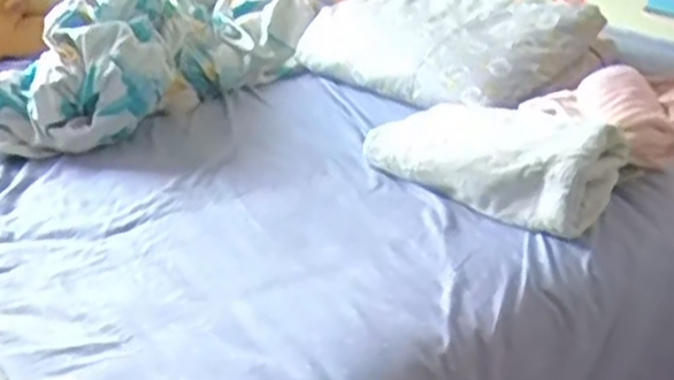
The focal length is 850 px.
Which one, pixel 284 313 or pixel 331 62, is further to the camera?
pixel 331 62

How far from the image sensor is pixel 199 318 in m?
1.007

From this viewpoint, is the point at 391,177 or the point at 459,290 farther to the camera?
the point at 391,177

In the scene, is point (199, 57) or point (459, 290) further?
point (199, 57)

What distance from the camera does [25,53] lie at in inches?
74.54

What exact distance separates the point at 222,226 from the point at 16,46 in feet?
3.116

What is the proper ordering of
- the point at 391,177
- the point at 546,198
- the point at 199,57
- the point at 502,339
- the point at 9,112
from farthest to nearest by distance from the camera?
the point at 199,57 → the point at 9,112 → the point at 391,177 → the point at 546,198 → the point at 502,339

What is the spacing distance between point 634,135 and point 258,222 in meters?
0.540

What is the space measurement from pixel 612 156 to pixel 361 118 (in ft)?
1.611

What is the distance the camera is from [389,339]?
0.963 meters

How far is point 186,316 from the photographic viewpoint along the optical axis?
101.5 centimetres

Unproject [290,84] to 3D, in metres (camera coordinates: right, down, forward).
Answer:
(-0.092, -0.207, 1.678)

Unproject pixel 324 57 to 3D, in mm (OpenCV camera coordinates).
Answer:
(-23, -258, 1660)

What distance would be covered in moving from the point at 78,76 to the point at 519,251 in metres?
0.743

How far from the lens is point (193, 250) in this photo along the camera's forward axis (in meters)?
1.143

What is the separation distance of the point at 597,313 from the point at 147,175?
699 millimetres

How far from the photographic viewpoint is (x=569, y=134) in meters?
1.266

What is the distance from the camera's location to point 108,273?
3.637 ft

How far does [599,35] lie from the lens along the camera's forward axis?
1.538 meters

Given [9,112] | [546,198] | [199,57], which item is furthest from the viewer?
[199,57]

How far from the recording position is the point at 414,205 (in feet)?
3.999

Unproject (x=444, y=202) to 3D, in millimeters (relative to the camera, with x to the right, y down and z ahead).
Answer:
(154, 17, 1226)

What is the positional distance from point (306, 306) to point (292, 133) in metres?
0.508
